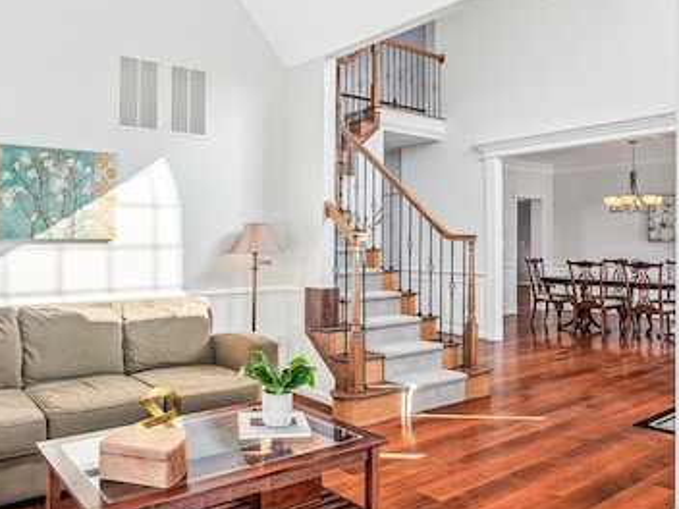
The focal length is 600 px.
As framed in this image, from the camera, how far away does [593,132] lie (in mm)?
7017

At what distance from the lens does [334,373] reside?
4.42 metres

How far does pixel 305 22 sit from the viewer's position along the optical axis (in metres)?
4.48

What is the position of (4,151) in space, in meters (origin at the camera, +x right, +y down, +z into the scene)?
(-2.02, -0.63, 3.43)

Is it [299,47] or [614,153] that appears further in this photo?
[614,153]

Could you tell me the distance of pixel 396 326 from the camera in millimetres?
4953

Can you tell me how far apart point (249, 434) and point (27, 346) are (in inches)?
63.6

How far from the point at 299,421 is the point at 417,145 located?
6.64 meters

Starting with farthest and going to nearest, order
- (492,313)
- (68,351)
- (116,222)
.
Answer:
(492,313) → (116,222) → (68,351)

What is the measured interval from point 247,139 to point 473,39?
4.65m

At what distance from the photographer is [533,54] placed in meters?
7.58

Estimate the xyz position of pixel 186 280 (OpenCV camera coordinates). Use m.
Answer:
(-1.14, 0.19, 4.31)

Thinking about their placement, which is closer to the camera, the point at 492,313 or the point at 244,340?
the point at 244,340

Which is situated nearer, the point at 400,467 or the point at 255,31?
the point at 400,467

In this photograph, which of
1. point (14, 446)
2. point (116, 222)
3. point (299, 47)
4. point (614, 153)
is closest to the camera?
point (14, 446)

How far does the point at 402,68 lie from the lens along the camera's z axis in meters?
8.10

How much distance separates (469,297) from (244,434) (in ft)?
10.8

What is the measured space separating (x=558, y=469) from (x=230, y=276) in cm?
255

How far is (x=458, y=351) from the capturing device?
5178 millimetres

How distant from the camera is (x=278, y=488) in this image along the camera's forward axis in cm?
223

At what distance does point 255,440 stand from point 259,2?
138 inches

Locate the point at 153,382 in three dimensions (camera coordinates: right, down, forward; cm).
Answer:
(-104, 71, 319)

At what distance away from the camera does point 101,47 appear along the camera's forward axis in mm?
3898
